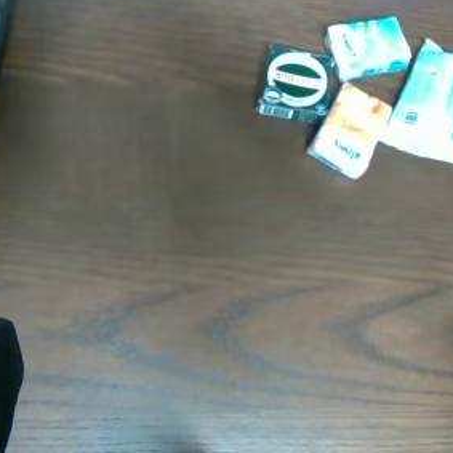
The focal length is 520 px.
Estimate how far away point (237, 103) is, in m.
0.489
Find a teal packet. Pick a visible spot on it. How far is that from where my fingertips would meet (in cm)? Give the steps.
Where the fingertips would meet: at (263, 349), depth ≈ 9.5 cm
Teal packet: at (293, 100), depth ≈ 47.2 cm
Ahead = object depth − fingertip depth = 47.2 − 9.5 = 37.7 cm
Right of the fingertips ≈ 2.4 cm
Down from the fingertips ≈ -9.3 cm
Distance = √(ahead² + right² + down²) = √(37.7² + 2.4² + (-9.3)²) = 38.9 cm
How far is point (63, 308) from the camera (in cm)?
40.9
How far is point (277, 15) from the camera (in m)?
0.528
